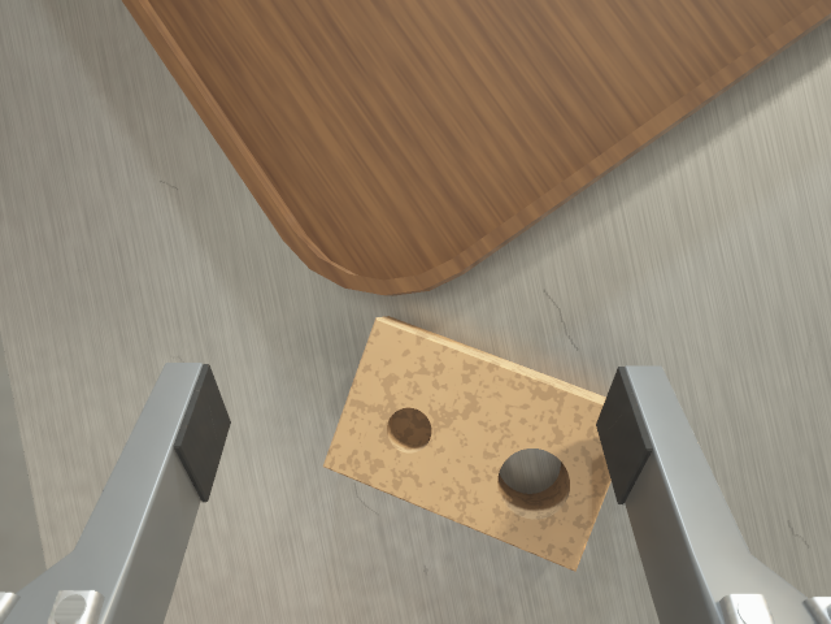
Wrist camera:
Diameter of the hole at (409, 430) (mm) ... 13
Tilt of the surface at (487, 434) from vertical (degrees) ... 90
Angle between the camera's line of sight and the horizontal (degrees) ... 82
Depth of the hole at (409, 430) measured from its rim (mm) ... 9
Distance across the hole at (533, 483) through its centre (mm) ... 19
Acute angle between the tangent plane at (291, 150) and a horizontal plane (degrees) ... 0
